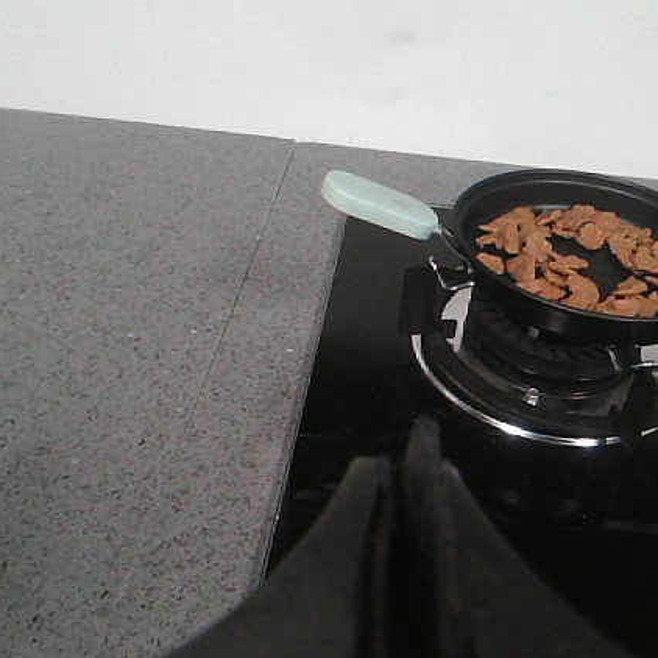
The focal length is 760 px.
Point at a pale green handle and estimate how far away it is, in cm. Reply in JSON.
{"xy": [354, 195], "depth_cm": 38.6}
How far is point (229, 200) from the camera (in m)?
0.609
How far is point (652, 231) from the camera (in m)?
0.488
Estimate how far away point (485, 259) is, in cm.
44.6
